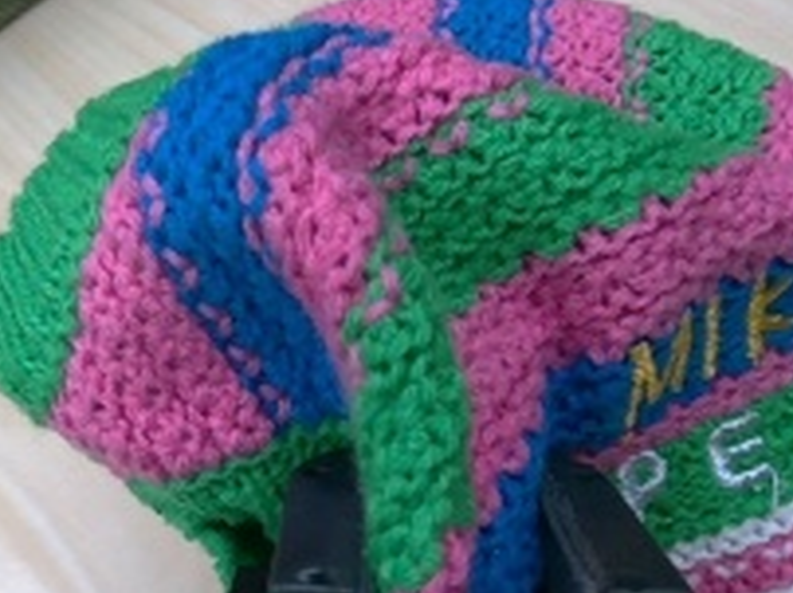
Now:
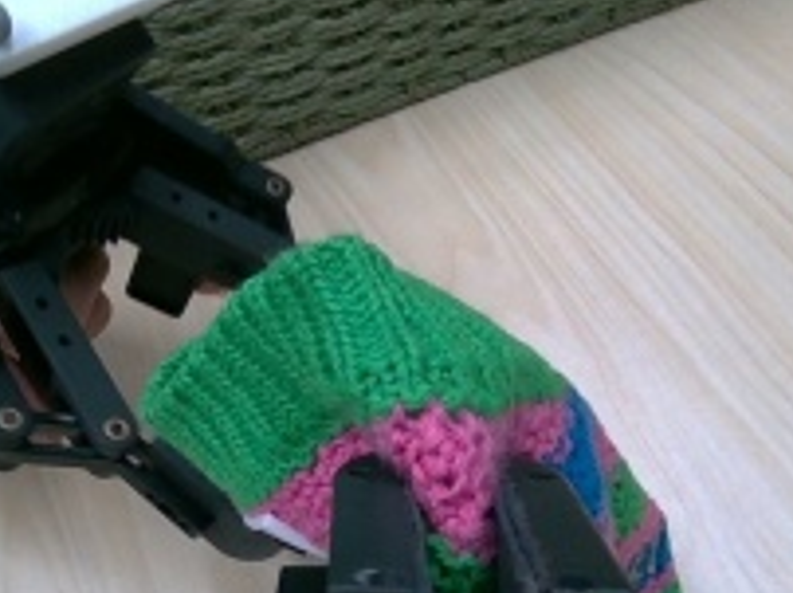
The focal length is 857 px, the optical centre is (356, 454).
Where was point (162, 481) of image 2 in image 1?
moved
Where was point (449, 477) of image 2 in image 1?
moved
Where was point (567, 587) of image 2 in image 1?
on the gripper
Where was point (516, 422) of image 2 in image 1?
moved
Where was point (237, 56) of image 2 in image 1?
out of view
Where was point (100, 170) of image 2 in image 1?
out of view
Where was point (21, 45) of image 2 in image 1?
out of view
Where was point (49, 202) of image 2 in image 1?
out of view
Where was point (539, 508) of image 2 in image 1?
on the gripper
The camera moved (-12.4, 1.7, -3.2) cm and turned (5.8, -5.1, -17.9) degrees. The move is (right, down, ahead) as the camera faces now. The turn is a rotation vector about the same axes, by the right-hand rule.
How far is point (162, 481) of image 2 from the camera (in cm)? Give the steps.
In image 1: it moved, so can't triangulate
Depth by eye ≈ 19.7 cm
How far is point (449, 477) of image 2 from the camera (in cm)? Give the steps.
In image 1: it moved, so can't triangulate
Depth by eye ≈ 9.4 cm
